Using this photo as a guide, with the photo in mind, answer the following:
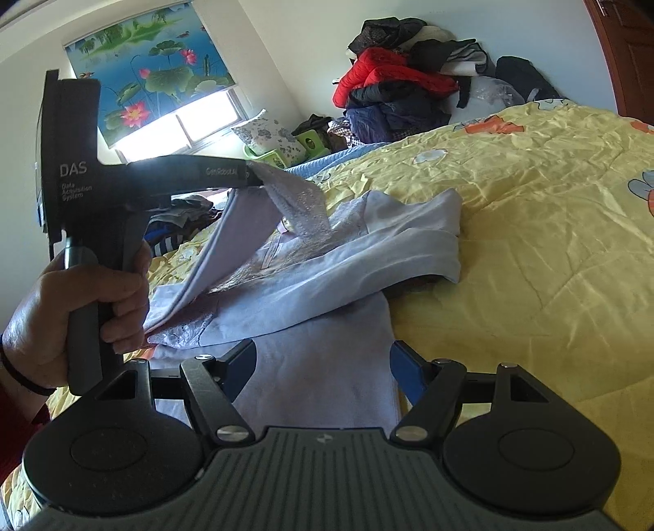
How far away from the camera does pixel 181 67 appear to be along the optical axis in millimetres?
1918

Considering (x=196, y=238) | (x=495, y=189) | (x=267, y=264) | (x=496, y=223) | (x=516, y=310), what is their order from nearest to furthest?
(x=516, y=310), (x=496, y=223), (x=495, y=189), (x=267, y=264), (x=196, y=238)

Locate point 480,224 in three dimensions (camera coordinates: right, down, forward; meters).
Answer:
(0.142, -0.044, 0.246)

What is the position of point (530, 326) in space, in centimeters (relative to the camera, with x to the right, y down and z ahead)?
(12.0, 3.0, 14.4)

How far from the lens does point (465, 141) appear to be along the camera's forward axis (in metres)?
0.46

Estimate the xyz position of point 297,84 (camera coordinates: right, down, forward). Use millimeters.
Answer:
(-233, -1782, 2480)

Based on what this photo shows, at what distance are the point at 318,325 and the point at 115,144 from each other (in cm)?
236.0

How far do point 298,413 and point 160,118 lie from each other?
8.210ft

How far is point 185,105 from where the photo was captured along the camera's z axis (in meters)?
2.02

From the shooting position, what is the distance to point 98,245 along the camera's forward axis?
0.14 m

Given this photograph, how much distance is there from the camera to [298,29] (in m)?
2.01

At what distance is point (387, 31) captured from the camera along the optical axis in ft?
4.00

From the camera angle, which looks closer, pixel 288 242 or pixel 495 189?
pixel 495 189

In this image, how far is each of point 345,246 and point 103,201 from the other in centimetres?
23.1

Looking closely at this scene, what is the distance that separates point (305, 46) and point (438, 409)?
2.86 metres

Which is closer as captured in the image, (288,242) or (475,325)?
(475,325)

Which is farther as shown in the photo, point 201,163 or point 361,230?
point 361,230

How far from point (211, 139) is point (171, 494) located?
8.601 feet

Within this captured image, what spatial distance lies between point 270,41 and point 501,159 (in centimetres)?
292.8

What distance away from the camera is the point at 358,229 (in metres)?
0.34

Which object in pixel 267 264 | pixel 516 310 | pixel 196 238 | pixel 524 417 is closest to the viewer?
pixel 524 417

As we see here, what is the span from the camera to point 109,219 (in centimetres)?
14.1

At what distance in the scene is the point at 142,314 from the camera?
0.556ft
